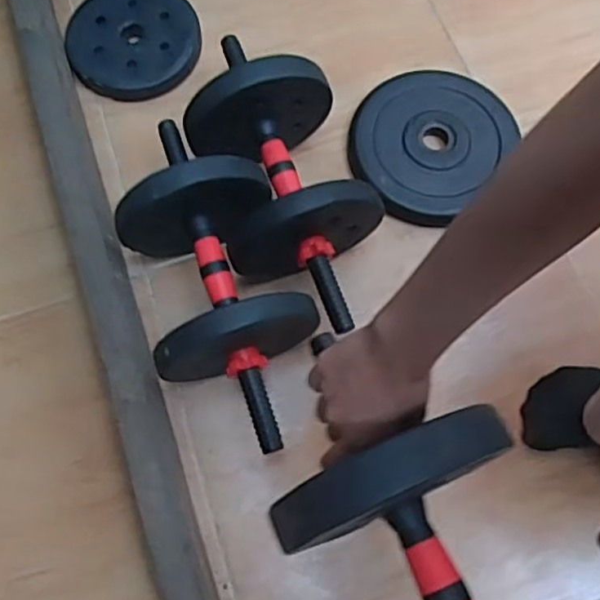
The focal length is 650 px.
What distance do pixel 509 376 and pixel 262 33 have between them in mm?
551

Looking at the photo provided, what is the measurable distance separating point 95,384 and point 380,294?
34.9cm

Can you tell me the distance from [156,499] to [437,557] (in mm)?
291

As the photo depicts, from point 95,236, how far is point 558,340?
0.545 metres

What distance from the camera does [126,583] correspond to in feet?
2.287

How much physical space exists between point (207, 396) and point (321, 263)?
208 mm

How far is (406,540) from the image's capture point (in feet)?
1.540

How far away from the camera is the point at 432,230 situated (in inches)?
31.59

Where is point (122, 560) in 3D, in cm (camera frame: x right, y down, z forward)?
(-18.9, 27.5, 70.3)

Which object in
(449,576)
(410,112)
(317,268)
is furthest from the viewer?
(410,112)

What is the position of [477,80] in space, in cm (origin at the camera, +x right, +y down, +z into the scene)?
(23.8, -29.4, 85.7)

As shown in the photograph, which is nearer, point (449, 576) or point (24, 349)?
point (449, 576)

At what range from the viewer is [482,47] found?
0.878 metres

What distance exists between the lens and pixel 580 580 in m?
0.711

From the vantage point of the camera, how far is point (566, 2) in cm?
91.4

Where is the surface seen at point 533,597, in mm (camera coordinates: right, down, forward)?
(241, 306, 707)

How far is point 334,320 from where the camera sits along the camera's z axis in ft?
2.241

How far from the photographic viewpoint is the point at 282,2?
890 millimetres

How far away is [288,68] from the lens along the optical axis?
0.678m

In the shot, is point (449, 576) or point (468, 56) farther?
point (468, 56)

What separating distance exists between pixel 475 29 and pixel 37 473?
802mm

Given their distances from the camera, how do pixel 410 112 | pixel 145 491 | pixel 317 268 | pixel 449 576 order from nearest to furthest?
1. pixel 449 576
2. pixel 145 491
3. pixel 317 268
4. pixel 410 112

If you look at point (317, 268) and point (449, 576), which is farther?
point (317, 268)
